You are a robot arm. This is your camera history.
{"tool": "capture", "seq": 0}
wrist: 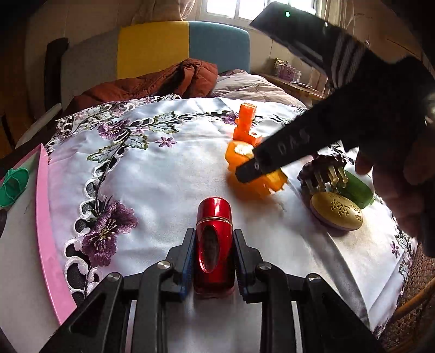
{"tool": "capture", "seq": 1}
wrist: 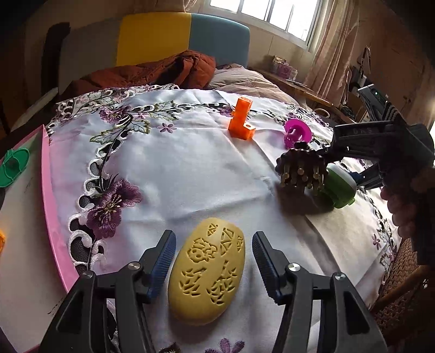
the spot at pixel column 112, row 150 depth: 0.178 m
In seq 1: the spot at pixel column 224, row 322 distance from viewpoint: 0.086 m
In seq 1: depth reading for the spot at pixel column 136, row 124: 0.218 m
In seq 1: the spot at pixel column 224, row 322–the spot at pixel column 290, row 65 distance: 1.736 m
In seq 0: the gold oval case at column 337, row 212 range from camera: 0.127 m
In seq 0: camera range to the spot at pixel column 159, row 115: 0.278 m
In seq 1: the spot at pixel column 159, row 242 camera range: 0.098 m
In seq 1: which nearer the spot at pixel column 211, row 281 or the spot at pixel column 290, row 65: the spot at pixel column 211, row 281
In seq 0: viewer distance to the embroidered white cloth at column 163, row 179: 0.163 m
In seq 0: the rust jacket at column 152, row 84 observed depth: 0.506 m
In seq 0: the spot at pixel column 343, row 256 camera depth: 0.117 m
